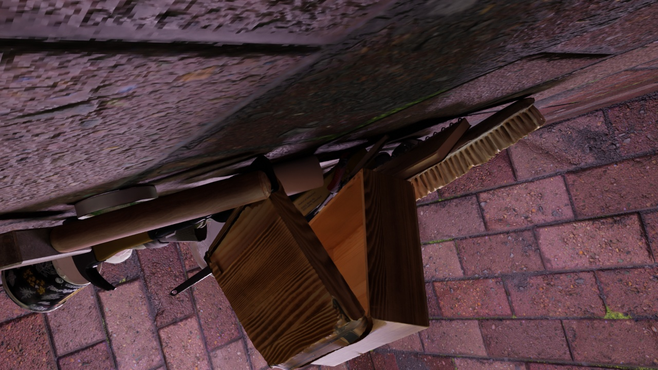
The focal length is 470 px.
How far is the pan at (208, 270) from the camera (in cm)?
98.0
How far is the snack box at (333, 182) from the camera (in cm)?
89.4
